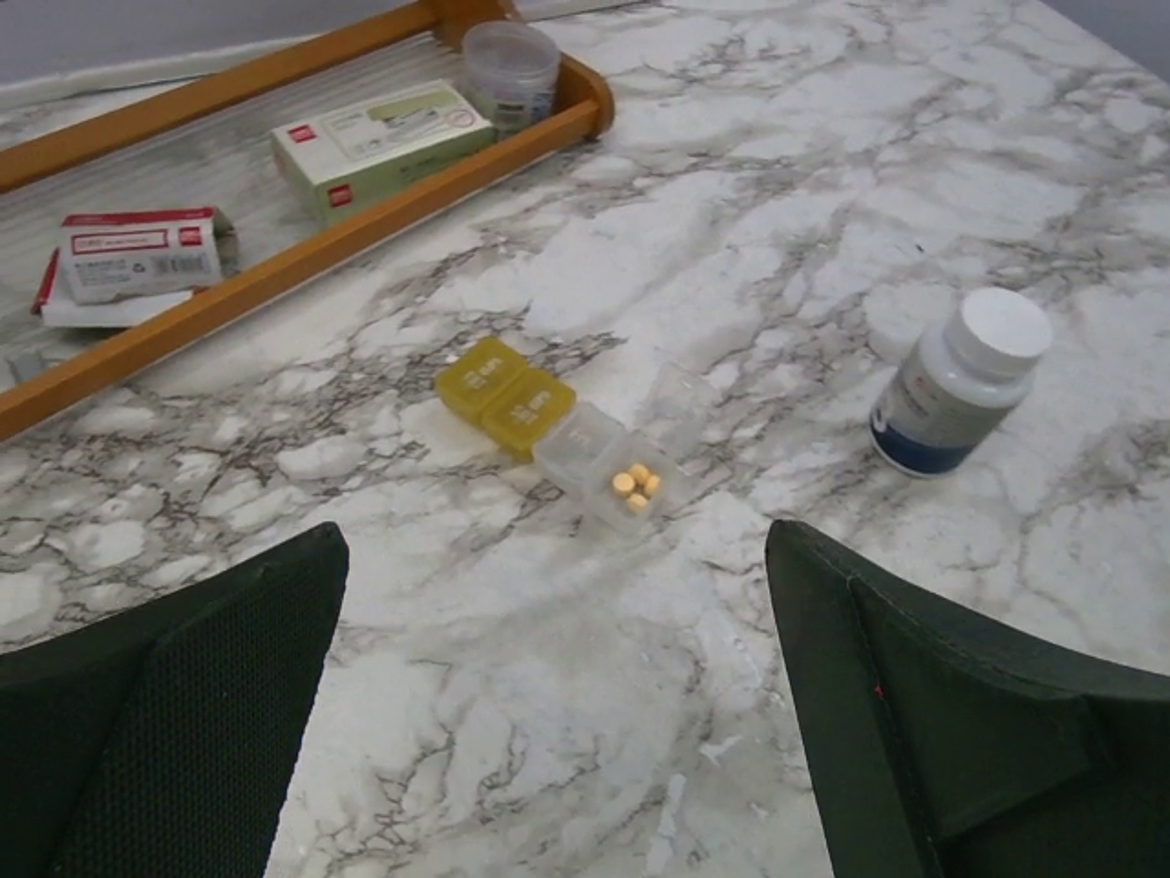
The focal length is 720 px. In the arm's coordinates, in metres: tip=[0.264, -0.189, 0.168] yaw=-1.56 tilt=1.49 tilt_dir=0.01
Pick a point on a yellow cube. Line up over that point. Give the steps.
Yellow cube: pixel (534, 401)
Going straight down, the gripper lands at: (544, 728)
Error right in the picture ≈ -0.010 m
Error up in the picture ≈ 0.137 m
Picture right, in the arm's axes = (cos(yaw), sin(yaw)) = (cos(-1.56), sin(-1.56)) = (0.011, -1.000)
Picture up, in the arm's axes = (-sin(yaw), cos(yaw)) = (1.000, 0.011)
Move = error right × picture right + error up × picture up = -0.010 × (0.011, -1.000) + 0.137 × (1.000, 0.011) = (0.137, 0.012) m
New position = tip + move = (0.264, -0.189) + (0.137, 0.012) = (0.401, -0.177) m
Distance to move = √(0.137² + 0.012²) = 0.138 m
Lined up to begin with (within 0.02 m)? 0.138 ≥ 0.02, so no
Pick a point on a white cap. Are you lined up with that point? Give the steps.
White cap: pixel (997, 330)
Going straight down, the gripper lands at: (544, 728)
Error right in the picture ≈ 0.177 m
Error up in the picture ≈ 0.134 m
Picture right, in the arm's axes = (cos(yaw), sin(yaw)) = (cos(-1.56), sin(-1.56)) = (0.011, -1.000)
Picture up, in the arm's axes = (-sin(yaw), cos(yaw)) = (1.000, 0.011)
Move = error right × picture right + error up × picture up = 0.177 × (0.011, -1.000) + 0.134 × (1.000, 0.011) = (0.136, -0.176) m
New position = tip + move = (0.264, -0.189) + (0.136, -0.176) = (0.400, -0.365) m
Distance to move = √(0.136² + (-0.176)²) = 0.222 m
Lined up (within 0.02 m)? 0.222 ≥ 0.02, so no
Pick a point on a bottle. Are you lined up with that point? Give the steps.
Bottle: pixel (964, 375)
Going straight down, the gripper lands at: (544, 728)
Error right in the picture ≈ 0.170 m
Error up in the picture ≈ 0.126 m
Picture right, in the arm's axes = (cos(yaw), sin(yaw)) = (cos(-1.56), sin(-1.56)) = (0.011, -1.000)
Picture up, in the arm's axes = (-sin(yaw), cos(yaw)) = (1.000, 0.011)
Move = error right × picture right + error up × picture up = 0.170 × (0.011, -1.000) + 0.126 × (1.000, 0.011) = (0.128, -0.169) m
New position = tip + move = (0.264, -0.189) + (0.128, -0.169) = (0.392, -0.358) m
Distance to move = √(0.128² + (-0.169)²) = 0.212 m
Lined up (within 0.02 m)? 0.212 ≥ 0.02, so no
